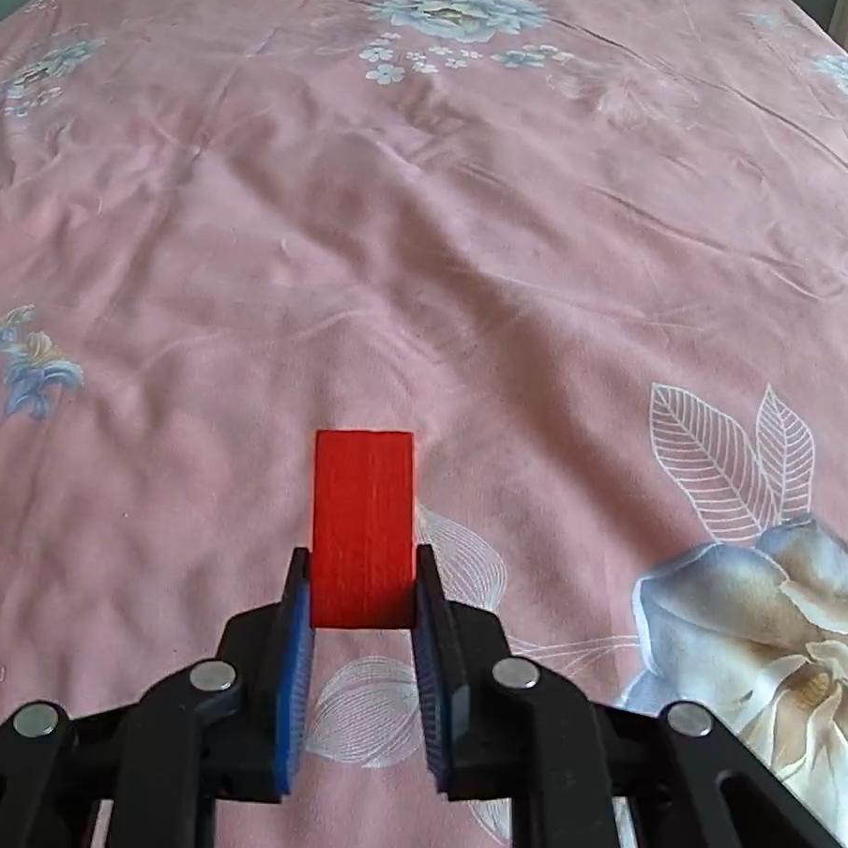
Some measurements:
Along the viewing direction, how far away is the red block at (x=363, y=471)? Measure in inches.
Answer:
4.5 in.
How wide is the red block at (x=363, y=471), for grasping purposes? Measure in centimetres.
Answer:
1.9 cm.
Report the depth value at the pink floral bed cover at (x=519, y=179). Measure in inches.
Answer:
14.4 in.
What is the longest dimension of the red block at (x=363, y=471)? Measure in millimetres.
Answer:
39 mm.
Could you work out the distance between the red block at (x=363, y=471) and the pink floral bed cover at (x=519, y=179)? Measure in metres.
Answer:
0.327 m.
